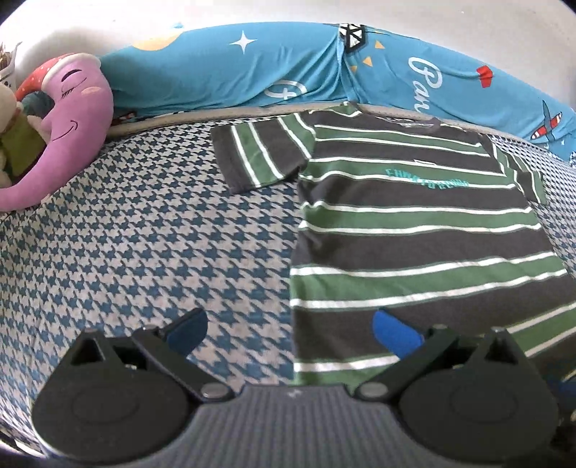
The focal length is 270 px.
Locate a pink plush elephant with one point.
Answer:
(68,118)

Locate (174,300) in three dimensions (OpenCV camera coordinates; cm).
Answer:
(-10.4, 4.5, 21.5)

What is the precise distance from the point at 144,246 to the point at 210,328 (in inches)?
4.85

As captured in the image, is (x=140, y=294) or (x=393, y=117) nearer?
(x=140, y=294)

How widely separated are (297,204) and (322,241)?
0.064m

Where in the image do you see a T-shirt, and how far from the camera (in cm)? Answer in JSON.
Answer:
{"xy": [413, 230], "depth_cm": 27.3}

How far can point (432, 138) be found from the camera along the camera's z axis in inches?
15.42

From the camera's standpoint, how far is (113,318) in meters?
0.197

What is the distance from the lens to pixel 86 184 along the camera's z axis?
29.9cm

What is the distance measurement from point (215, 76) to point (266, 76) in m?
0.097

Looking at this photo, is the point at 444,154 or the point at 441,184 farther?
the point at 444,154

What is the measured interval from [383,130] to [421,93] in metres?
0.174

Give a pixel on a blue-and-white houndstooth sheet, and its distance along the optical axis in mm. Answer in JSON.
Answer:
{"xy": [144, 244], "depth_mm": 253}

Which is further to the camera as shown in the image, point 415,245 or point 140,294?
point 415,245

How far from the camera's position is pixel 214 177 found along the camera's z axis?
1.053 ft

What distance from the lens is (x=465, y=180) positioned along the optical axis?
13.28 inches

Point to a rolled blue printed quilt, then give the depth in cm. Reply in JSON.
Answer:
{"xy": [252, 68], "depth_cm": 40.5}

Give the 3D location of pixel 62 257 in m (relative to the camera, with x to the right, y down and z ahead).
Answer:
(-0.276, 0.011, 0.232)

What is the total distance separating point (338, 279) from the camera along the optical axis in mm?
224

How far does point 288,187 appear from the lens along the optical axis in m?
0.310

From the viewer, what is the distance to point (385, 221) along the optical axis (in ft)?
0.920
